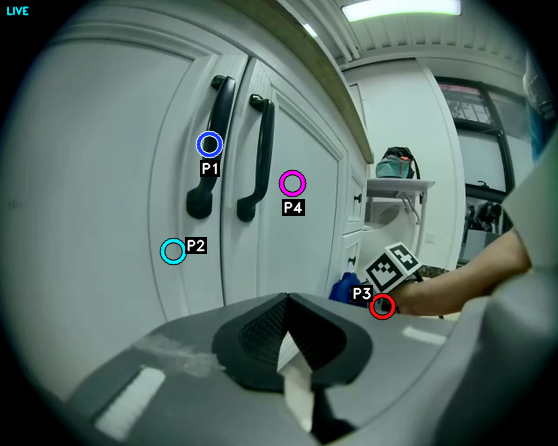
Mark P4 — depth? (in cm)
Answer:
16.1 centimeters.
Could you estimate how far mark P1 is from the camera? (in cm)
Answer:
6.4 centimeters.
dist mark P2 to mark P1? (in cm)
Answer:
7.3 centimeters.
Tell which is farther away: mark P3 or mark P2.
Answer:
Mark P3.
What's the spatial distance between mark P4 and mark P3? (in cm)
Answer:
27.5 centimeters.
